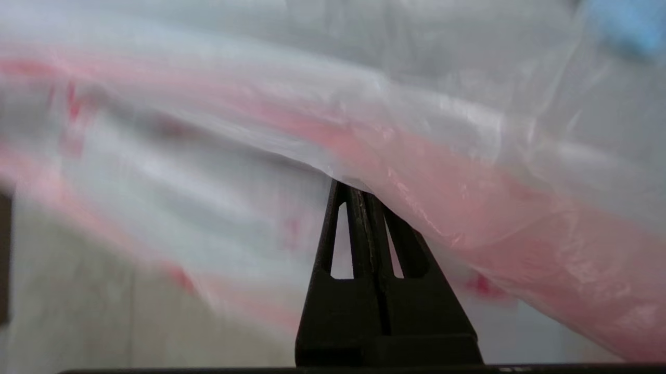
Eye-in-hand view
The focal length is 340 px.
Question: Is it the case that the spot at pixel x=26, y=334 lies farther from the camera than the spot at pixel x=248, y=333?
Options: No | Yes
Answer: Yes

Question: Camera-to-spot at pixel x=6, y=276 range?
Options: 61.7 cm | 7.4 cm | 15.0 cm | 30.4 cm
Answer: 61.7 cm

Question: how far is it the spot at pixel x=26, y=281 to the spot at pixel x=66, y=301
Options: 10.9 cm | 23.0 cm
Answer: 10.9 cm

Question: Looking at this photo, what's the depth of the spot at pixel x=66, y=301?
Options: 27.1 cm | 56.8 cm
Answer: 56.8 cm

